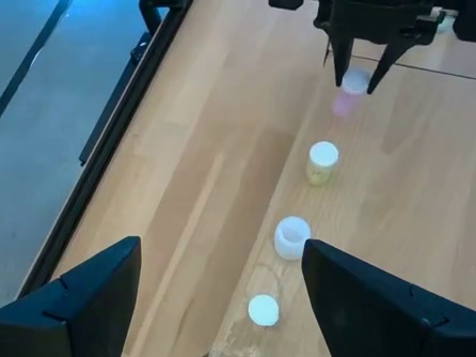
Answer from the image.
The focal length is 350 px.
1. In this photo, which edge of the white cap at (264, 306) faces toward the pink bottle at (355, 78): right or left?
Right.
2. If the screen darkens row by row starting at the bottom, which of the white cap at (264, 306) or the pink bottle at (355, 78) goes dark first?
The white cap.
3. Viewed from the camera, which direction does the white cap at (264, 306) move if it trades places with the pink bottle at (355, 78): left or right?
Right.
